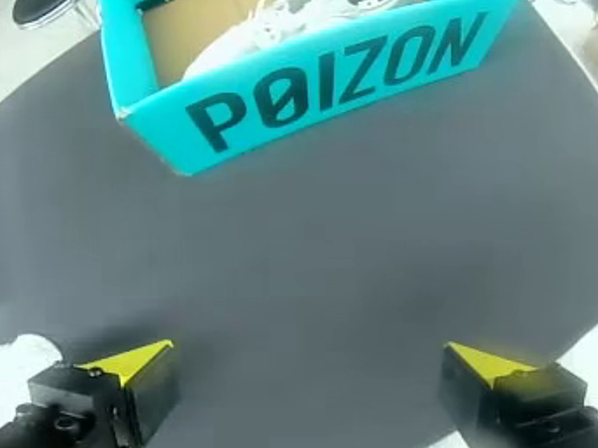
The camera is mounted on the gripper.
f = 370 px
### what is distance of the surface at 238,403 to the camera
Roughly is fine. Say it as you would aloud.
Thirty-six centimetres

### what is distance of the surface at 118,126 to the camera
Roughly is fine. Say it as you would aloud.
Forty-three centimetres

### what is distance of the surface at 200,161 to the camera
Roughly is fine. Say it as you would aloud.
Thirty-nine centimetres

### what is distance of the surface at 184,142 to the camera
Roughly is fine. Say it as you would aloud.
Thirty-three centimetres

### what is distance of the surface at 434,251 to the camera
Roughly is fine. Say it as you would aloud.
Thirty-eight centimetres

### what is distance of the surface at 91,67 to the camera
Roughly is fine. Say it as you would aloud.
Forty-five centimetres

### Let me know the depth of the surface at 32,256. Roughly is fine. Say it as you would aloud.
Forty-one centimetres

